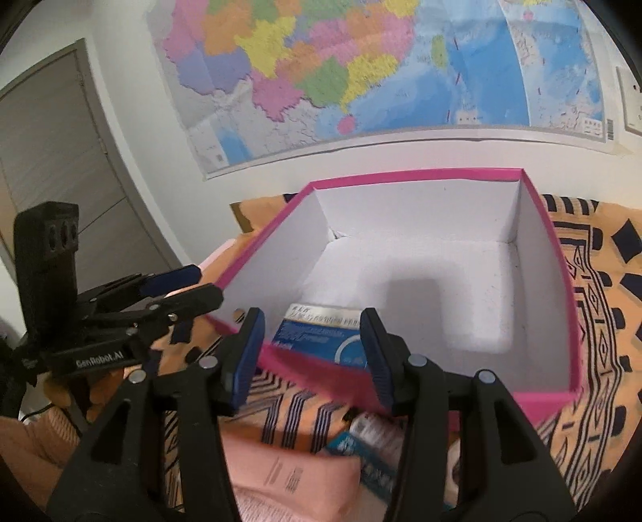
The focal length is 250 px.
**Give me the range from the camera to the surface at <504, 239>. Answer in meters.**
I'd say 0.249 meters.

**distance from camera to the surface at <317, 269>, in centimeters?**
About 36.2 centimeters.

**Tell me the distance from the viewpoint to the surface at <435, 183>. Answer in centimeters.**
26.0 centimeters, roughly.

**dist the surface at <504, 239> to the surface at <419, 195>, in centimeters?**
They're about 13.4 centimeters apart.

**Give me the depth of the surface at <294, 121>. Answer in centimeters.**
It's about 39.8 centimeters away.

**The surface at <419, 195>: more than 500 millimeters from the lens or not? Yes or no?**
No.

